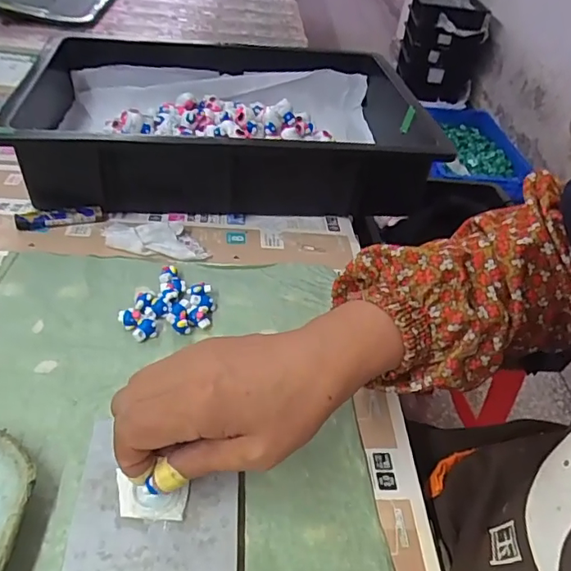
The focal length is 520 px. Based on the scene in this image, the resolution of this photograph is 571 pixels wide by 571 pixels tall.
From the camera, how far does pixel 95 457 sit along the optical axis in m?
0.329

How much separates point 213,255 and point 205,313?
83 millimetres

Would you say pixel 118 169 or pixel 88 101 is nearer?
pixel 118 169

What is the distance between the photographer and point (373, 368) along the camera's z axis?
306 mm

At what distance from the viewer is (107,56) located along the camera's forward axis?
680 millimetres

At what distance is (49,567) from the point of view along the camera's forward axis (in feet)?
0.949

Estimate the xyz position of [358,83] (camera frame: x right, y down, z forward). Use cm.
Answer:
(10.6, -29.4, 75.8)

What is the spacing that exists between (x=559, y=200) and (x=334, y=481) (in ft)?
0.812

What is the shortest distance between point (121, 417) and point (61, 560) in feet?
0.294

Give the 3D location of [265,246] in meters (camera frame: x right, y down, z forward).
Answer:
(-0.020, -0.040, 0.527)

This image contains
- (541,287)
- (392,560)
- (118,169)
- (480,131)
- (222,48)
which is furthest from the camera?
(480,131)

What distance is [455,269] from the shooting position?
31.4 centimetres

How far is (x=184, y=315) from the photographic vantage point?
0.424m

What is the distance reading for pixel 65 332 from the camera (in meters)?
0.410

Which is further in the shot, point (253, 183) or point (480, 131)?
point (480, 131)

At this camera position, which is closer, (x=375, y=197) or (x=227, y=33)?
(x=375, y=197)

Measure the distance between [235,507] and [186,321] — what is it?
15.6 centimetres

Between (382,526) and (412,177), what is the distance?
1.133 ft

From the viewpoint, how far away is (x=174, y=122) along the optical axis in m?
0.658

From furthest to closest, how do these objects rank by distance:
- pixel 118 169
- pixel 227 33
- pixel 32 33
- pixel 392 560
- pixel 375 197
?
1. pixel 227 33
2. pixel 32 33
3. pixel 375 197
4. pixel 118 169
5. pixel 392 560

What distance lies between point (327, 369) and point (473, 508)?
6.58 inches

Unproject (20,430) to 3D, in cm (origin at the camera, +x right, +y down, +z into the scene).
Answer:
(-17.7, 9.7, 34.4)

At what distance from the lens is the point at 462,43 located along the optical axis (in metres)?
2.542
